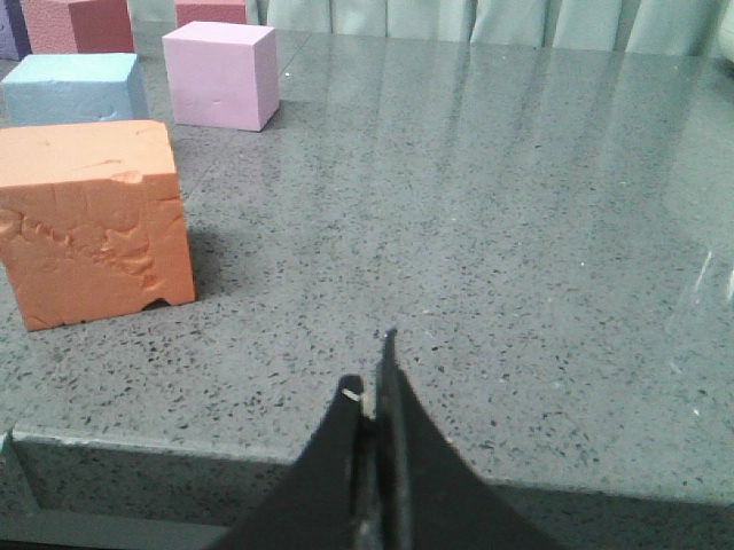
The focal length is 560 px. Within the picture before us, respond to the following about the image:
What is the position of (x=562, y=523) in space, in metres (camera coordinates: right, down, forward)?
(0.061, 0.081, 0.176)

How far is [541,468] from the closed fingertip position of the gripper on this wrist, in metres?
0.085

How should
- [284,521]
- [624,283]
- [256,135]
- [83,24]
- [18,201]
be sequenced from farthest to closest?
[83,24], [256,135], [624,283], [18,201], [284,521]

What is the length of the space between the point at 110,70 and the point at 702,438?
322mm

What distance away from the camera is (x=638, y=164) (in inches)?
15.30

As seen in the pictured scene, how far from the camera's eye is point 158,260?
22.1 centimetres

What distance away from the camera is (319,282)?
0.253 m

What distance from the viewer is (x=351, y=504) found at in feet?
0.231

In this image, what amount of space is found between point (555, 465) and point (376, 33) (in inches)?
24.89

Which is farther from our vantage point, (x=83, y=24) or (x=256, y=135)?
(x=83, y=24)

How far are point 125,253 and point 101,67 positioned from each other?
0.515 feet

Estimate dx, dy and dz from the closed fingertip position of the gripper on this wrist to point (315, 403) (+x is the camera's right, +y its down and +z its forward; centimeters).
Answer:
(-1.9, 1.6, 7.6)

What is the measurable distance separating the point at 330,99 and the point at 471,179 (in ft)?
0.588

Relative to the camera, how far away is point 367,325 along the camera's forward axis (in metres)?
0.228

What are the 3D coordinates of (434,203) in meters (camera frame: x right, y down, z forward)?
(0.041, -0.034, 0.325)

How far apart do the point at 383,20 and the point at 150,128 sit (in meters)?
0.528

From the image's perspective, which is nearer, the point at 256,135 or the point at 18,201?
the point at 18,201

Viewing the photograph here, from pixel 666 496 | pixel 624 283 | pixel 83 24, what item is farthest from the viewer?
pixel 83 24

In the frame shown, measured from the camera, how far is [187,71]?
15.29 inches

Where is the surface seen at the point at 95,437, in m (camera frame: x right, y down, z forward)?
(-0.083, 0.055, 0.177)

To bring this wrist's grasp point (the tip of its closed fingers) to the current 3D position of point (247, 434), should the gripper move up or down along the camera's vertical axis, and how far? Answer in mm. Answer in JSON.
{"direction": "down", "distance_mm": 23}

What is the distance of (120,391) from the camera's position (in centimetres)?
19.3

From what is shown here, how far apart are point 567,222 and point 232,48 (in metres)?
0.241

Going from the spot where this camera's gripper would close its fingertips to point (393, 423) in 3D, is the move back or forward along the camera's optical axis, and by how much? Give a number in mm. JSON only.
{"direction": "back", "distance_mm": 26}

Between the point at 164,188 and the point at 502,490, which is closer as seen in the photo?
the point at 502,490

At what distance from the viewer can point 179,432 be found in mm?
180

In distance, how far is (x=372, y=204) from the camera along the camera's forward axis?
31.9 cm
